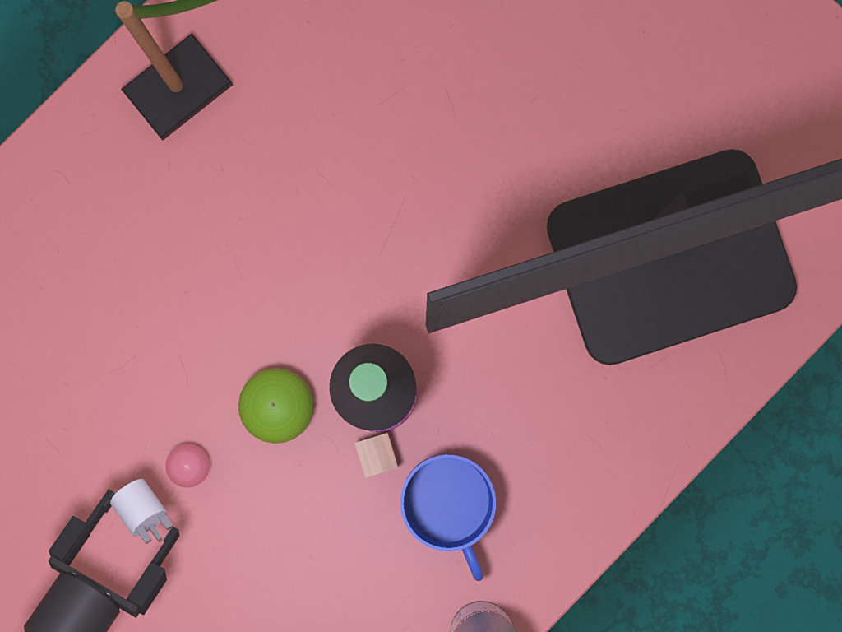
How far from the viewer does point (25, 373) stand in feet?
4.969

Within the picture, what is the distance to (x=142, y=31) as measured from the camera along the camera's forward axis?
1309mm

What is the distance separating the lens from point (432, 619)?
4.904ft

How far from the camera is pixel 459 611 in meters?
1.487

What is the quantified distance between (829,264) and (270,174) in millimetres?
567

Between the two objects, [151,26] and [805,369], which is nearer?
[151,26]

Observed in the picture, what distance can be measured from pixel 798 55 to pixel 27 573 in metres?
0.929

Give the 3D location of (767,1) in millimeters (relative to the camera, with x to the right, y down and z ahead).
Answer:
(352, -320, 1546)

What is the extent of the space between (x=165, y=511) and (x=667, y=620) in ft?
4.039

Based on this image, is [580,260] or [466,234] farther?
[466,234]

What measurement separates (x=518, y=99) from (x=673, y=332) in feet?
0.923

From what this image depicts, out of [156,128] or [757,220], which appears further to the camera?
[156,128]

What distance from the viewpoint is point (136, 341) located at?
1517 mm

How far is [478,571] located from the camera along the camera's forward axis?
142.9 centimetres

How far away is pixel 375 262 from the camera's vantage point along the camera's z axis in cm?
152.4

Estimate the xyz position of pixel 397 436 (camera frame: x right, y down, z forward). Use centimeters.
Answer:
(-2.3, 12.0, 150.9)

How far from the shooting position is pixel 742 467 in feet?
7.878

